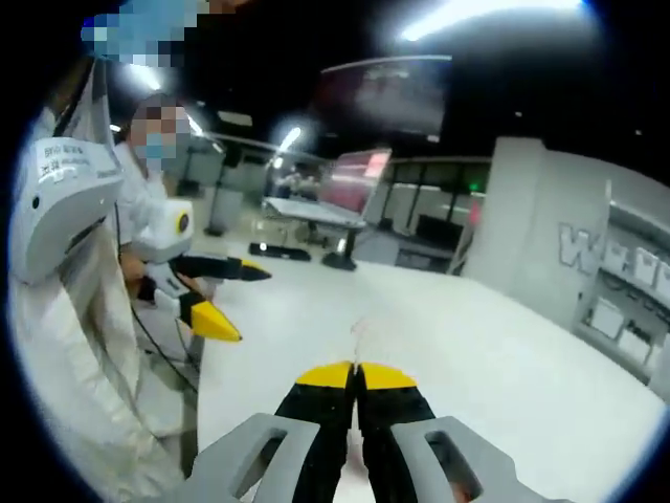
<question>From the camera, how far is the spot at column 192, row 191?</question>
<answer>299.1 centimetres</answer>
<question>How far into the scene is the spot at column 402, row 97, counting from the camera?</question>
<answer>55.5 centimetres</answer>
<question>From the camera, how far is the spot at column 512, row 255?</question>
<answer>219.4 centimetres</answer>
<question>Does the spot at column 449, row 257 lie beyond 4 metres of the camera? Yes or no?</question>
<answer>no</answer>
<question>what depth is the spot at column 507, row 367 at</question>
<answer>29.5 centimetres</answer>
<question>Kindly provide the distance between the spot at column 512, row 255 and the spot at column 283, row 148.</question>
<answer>414.0 centimetres</answer>
